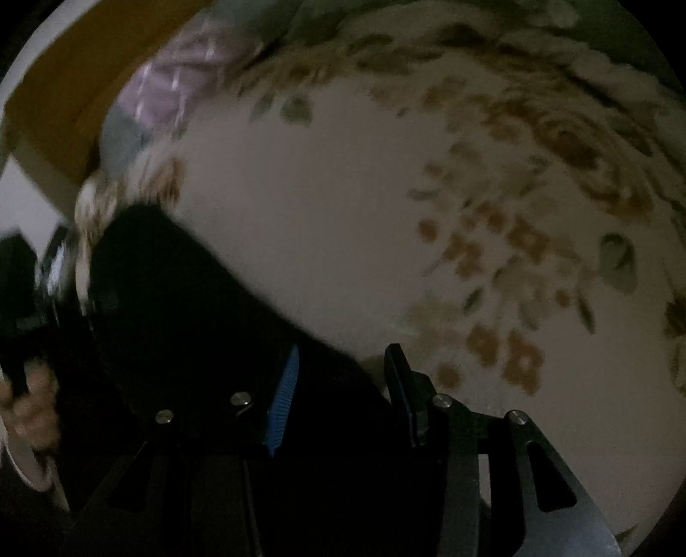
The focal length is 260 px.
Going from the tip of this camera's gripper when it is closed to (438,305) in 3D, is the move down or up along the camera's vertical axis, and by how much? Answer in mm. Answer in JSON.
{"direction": "up", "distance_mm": 25}

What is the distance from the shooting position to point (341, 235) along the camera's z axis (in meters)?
0.17

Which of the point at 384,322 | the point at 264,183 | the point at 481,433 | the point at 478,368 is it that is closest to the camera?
the point at 481,433

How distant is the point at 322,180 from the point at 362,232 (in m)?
0.06

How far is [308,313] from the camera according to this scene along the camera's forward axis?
0.492 ft

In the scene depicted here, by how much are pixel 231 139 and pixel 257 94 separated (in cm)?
11.2

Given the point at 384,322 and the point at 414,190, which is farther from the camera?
the point at 414,190

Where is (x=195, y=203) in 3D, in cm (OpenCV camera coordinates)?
(-14.5, -8.0, 22.8)

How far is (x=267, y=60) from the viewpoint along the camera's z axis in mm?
380

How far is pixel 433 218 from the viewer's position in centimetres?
15.0

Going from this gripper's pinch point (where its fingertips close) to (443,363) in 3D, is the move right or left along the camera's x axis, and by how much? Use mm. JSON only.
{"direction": "right", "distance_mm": 49}

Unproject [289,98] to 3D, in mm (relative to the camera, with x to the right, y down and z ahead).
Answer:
(-62, -225, 262)

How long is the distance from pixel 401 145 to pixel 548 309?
15.5 cm

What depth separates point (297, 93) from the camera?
0.26 m

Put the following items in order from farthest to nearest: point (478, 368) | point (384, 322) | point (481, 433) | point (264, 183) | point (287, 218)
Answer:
point (264, 183) > point (287, 218) > point (384, 322) > point (478, 368) > point (481, 433)

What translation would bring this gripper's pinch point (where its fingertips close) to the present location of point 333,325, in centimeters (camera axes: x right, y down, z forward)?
(-0.5, -1.4, 1.4)

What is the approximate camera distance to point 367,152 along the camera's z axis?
18.7cm

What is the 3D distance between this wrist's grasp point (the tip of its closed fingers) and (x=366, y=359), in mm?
12

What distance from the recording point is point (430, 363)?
0.390 feet

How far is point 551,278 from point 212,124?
0.43 m

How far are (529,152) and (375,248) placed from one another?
149 millimetres

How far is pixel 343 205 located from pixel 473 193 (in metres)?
0.09

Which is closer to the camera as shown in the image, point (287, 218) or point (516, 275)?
point (516, 275)

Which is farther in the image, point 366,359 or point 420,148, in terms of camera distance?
point 420,148

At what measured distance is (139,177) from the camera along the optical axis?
316mm

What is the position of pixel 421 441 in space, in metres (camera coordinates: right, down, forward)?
(0.025, 0.048, 0.067)

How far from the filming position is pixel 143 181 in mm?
300
